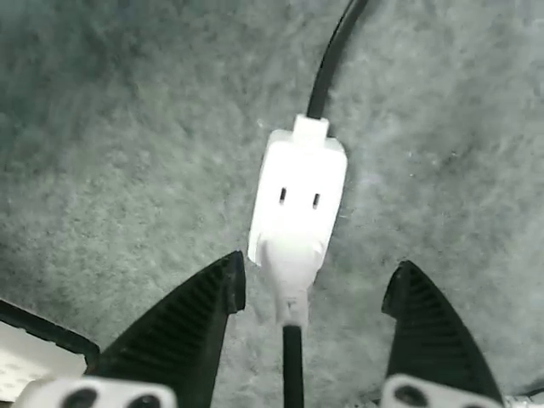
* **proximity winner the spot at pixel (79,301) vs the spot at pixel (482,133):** spot at pixel (482,133)
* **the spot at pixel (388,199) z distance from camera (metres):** 0.155
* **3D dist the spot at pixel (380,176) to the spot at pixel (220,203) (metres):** 0.066
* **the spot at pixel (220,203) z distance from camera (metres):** 0.160
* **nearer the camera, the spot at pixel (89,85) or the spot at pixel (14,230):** spot at pixel (89,85)
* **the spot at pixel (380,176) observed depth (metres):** 0.151
